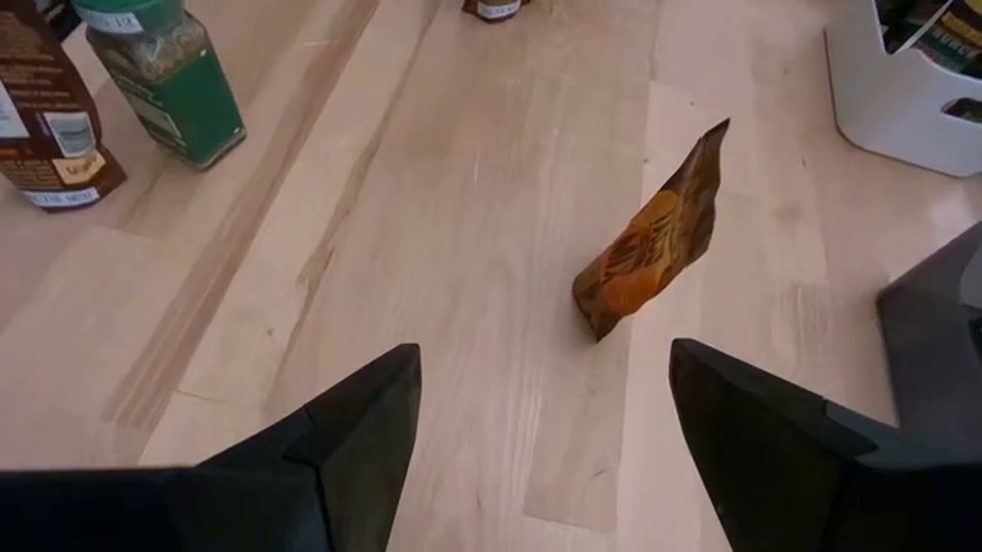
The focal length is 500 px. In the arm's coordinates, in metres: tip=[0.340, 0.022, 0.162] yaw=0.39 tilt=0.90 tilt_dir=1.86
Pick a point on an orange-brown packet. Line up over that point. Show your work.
Orange-brown packet: pixel (663, 239)
Where the gripper would land: (470, 480)
Offset right in the image ≈ 0.081 m
Offset up in the image ≈ 0.097 m
Image right, in the arm's axes = (cos(yaw), sin(yaw)) = (cos(0.39), sin(0.39)) = (0.925, 0.380)
Image up, in the arm's axes = (-sin(yaw), cos(yaw)) = (-0.380, 0.925)
Move = offset right · image right + offset up · image up = 0.081 · (0.925, 0.380) + 0.097 · (-0.380, 0.925) = (0.038, 0.121) m
New position = tip + move = (0.340, 0.022) + (0.038, 0.121) = (0.378, 0.143) m
Distance to move = √(0.038² + 0.121²) = 0.127 m
Lined up already (within 0.02 m)? 0.127 ≥ 0.02, so no
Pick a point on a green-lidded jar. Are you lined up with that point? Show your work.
Green-lidded jar: pixel (148, 37)
Where the gripper would land: (470, 480)
Offset right in the image ≈ -0.170 m
Offset up in the image ≈ 0.178 m
Image right, in the arm's axes = (cos(yaw), sin(yaw)) = (cos(0.39), sin(0.39)) = (0.925, 0.380)
Image up, in the arm's axes = (-sin(yaw), cos(yaw)) = (-0.380, 0.925)
Move = offset right · image right + offset up · image up = -0.170 · (0.925, 0.380) + 0.178 · (-0.380, 0.925) = (-0.225, 0.100) m
New position = tip + move = (0.340, 0.022) + (-0.225, 0.100) = (0.115, 0.122) m
Distance to move = √((-0.225)² + 0.100²) = 0.246 m
Lined up (within 0.02 m)? 0.246 ≥ 0.02, so no
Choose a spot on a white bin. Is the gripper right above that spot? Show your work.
White bin: pixel (895, 91)
Where the gripper would land: (470, 480)
Offset right in the image ≈ 0.308 m
Offset up in the image ≈ 0.273 m
Image right, in the arm's axes = (cos(yaw), sin(yaw)) = (cos(0.39), sin(0.39)) = (0.925, 0.380)
Image up, in the arm's axes = (-sin(yaw), cos(yaw)) = (-0.380, 0.925)
Move = offset right · image right + offset up · image up = 0.308 · (0.925, 0.380) + 0.273 · (-0.380, 0.925) = (0.181, 0.370) m
New position = tip + move = (0.340, 0.022) + (0.181, 0.370) = (0.521, 0.392) m
Distance to move = √(0.181² + 0.370²) = 0.412 m
Lined up (within 0.02 m)? 0.412 ≥ 0.02, so no
